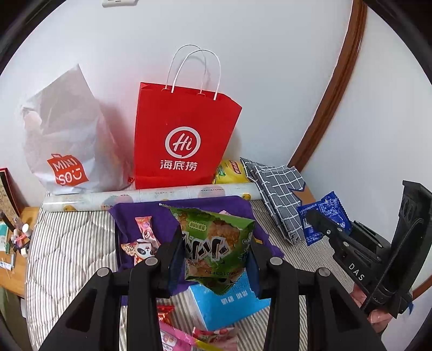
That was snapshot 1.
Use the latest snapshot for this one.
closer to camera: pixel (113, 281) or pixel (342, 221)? pixel (113, 281)
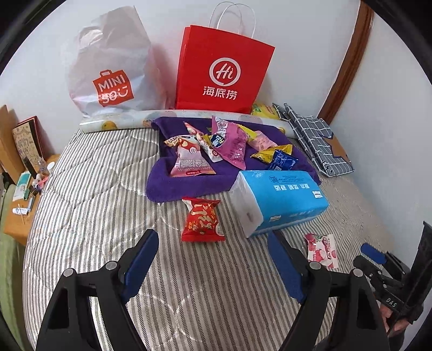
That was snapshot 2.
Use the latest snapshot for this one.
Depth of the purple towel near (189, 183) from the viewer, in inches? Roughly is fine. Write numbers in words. nine inches
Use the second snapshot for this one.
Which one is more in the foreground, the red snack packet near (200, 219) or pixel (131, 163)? the red snack packet near (200, 219)
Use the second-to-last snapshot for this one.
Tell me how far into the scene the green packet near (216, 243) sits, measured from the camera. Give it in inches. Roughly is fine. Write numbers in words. three inches
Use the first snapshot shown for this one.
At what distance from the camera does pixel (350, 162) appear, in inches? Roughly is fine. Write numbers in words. nineteen inches
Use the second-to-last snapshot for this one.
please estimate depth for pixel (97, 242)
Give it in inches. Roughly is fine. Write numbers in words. eleven inches
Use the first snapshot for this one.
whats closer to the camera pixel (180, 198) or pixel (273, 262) pixel (273, 262)
